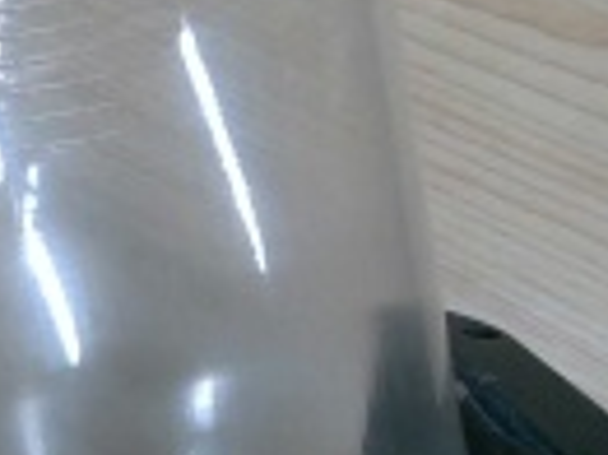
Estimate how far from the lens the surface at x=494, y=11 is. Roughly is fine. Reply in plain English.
Relative to the camera, the surface at x=494, y=11 sits at a depth of 222 mm.
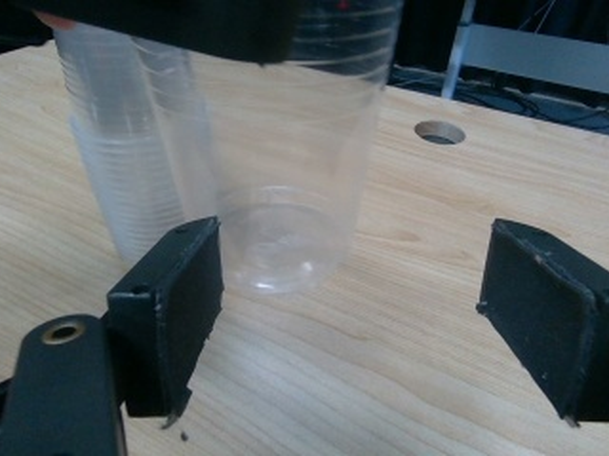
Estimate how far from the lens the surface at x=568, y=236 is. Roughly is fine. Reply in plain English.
Relative to the camera, the surface at x=568, y=236 sits at a depth of 294 mm.
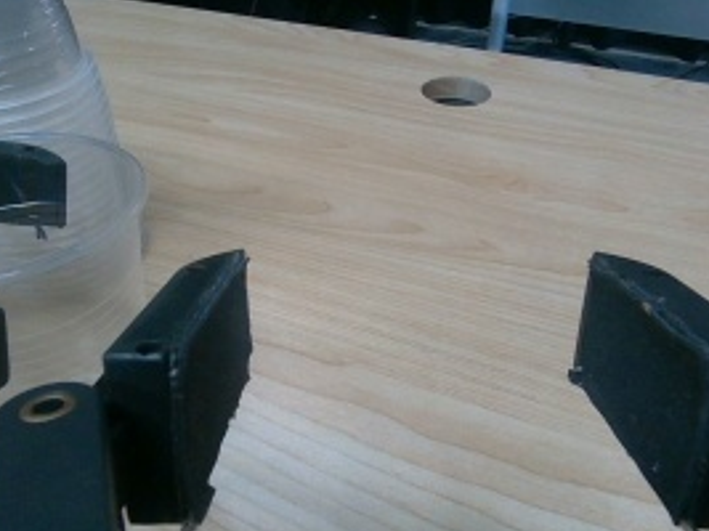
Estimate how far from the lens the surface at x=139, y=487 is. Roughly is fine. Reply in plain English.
Relative to the camera, the surface at x=139, y=487 sits at a depth of 75 mm.
